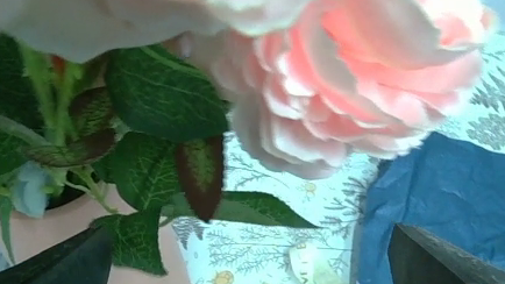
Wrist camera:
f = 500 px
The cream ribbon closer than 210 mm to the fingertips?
no

